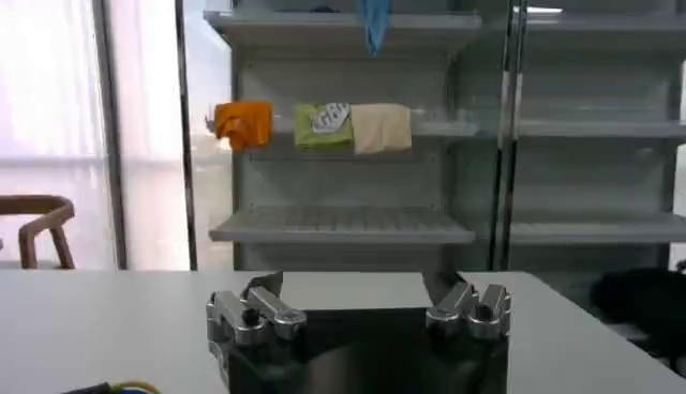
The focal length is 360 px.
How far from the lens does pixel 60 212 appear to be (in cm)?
148.0

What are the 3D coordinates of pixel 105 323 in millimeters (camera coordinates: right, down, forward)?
(-322, 160, 468)

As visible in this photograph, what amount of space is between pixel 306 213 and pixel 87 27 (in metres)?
1.44

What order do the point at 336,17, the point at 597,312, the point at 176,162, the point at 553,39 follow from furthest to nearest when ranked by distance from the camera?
the point at 176,162, the point at 597,312, the point at 553,39, the point at 336,17

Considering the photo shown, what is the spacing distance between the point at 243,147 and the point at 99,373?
86.6 cm

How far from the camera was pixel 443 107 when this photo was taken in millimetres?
1522

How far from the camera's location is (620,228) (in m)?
1.30

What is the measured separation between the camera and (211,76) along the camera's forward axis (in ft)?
4.23

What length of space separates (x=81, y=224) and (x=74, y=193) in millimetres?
167

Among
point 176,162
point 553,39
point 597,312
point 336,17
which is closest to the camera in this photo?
point 336,17

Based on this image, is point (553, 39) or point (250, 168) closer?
point (553, 39)

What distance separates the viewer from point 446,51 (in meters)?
1.43

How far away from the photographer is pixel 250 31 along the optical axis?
122.1 centimetres

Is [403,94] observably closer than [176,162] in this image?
Yes

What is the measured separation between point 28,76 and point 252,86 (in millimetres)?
1203

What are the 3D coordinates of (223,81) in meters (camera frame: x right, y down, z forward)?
(-0.492, -0.485, 1.407)

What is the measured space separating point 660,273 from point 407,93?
120.1cm

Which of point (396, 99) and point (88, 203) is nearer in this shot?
point (396, 99)

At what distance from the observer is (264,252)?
5.137ft

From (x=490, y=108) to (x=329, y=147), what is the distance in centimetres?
51.9

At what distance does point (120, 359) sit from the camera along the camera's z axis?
1.287 ft

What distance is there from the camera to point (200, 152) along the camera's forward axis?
115.0cm

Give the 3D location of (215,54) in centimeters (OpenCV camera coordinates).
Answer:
(-49.7, -56.7, 133.6)
